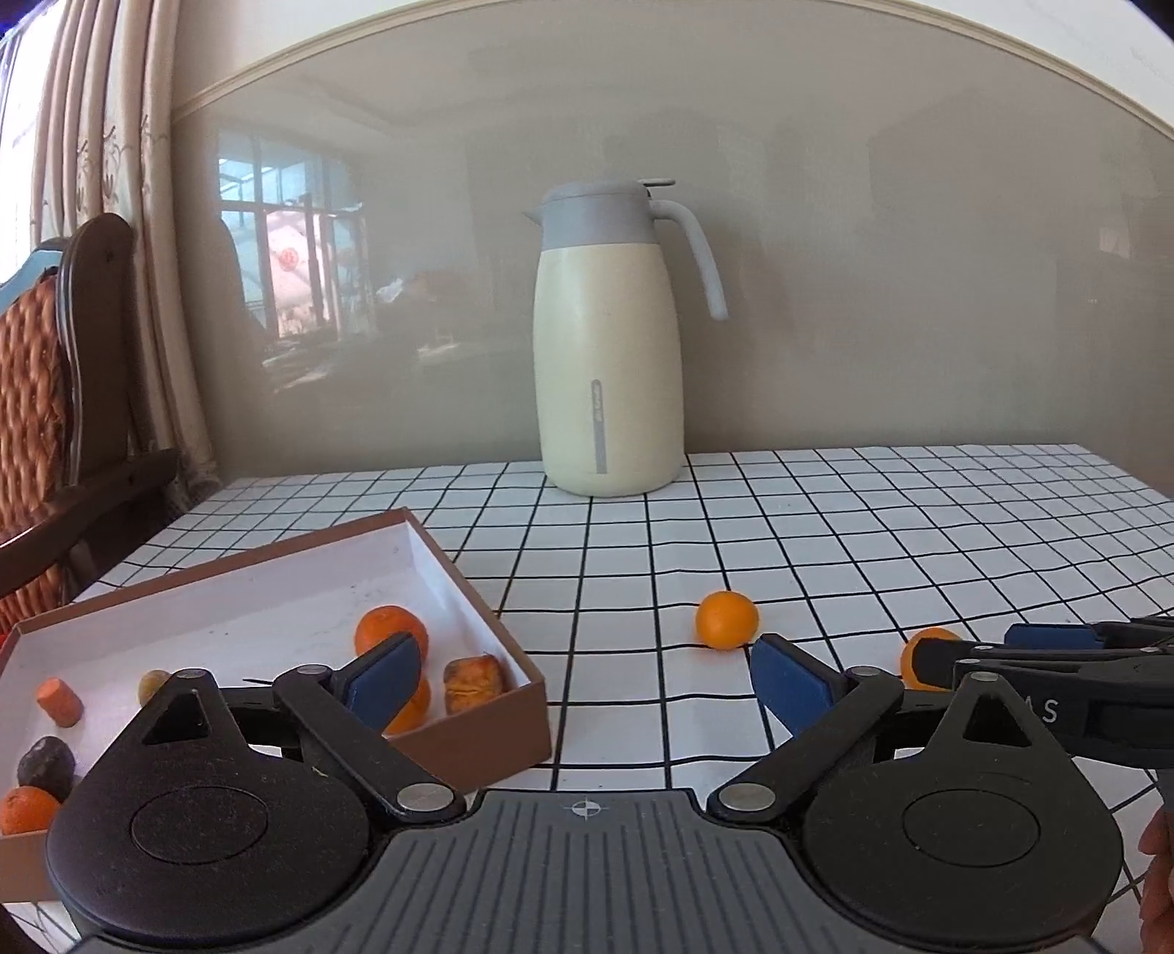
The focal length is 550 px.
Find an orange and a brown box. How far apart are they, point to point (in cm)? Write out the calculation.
Orange: pixel (727, 621), depth: about 26.9 cm
Brown box: pixel (470, 742), depth: about 19.3 cm
Difference across the image: about 12.0 cm
Depth difference = 26.9 - 19.3 = 7.6 cm
Distance = sqrt(difference across the image^2 + depth difference^2) = sqrt(12.0^2 + 7.6^2) = 14.2 cm
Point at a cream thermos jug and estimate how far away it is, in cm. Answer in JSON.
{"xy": [610, 368], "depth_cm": 43.2}
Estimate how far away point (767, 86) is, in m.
0.434
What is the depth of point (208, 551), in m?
0.426
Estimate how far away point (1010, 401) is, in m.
0.534
